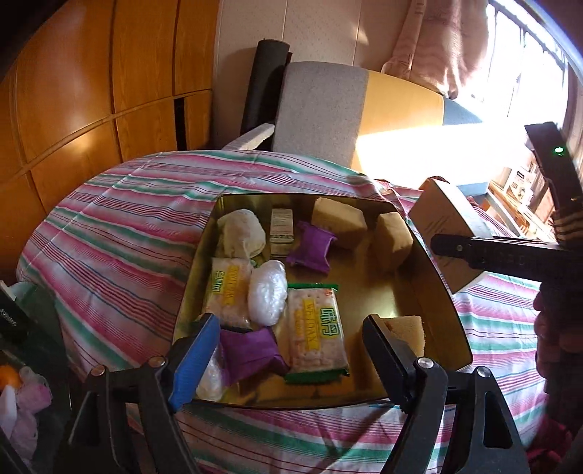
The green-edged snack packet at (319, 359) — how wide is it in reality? A gripper closing on the green-edged snack packet at (319, 359) needs an opening of about 2.0 inches.
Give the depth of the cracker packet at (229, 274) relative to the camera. Relative to the camera, the cracker packet at (229, 274) sits at a depth of 9.4 inches.
